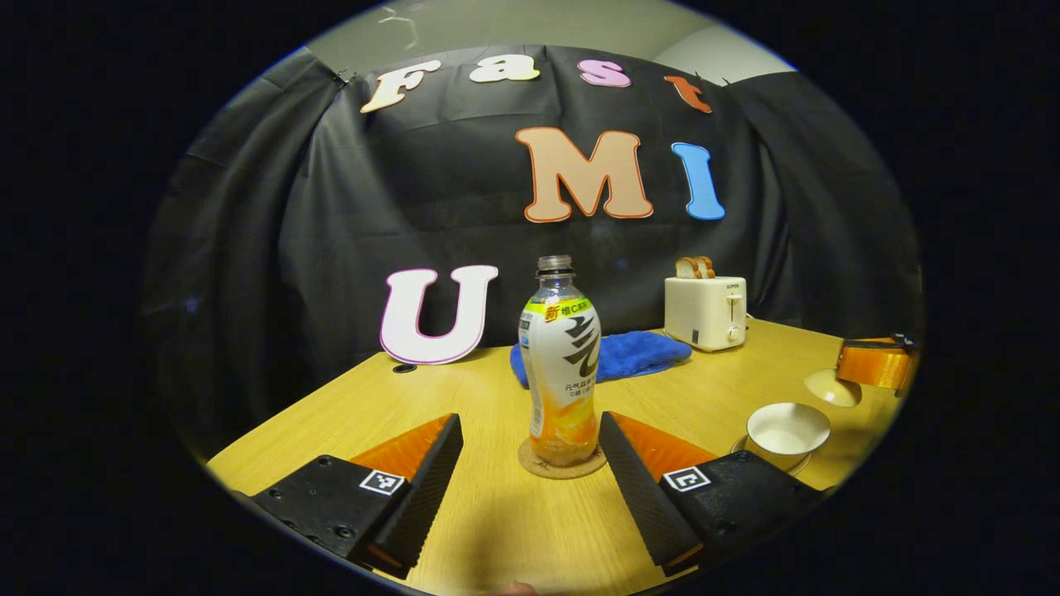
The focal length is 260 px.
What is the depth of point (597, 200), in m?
0.665
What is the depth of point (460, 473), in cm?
20.0
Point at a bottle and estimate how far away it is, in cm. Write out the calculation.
Pixel: (561, 363)
Edge pixels: (522, 360), (597, 360)
Size in the image = 597 - 522 = 75 px
Physical size ≈ 5.4 cm
Depth = focal length × physical size / size in the image = 260 × 5.4 / 75 = 18.7 cm
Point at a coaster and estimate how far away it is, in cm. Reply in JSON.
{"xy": [565, 472], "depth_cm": 18.9}
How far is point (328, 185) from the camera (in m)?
0.526
